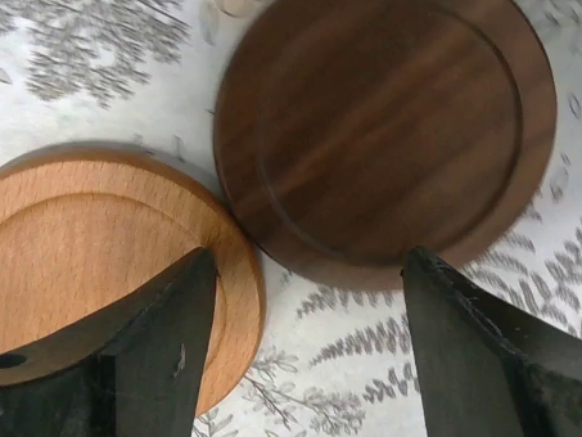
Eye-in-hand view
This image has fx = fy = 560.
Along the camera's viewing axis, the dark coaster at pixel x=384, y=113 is 140 mm out.
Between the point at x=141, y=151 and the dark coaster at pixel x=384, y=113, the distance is 64 mm.
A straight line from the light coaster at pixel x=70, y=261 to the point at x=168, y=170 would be 36 mm long.
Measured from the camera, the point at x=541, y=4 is 136 mm away.
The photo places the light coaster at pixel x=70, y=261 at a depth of 149 mm.
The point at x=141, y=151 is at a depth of 147 mm.
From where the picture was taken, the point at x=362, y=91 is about 137 mm away.
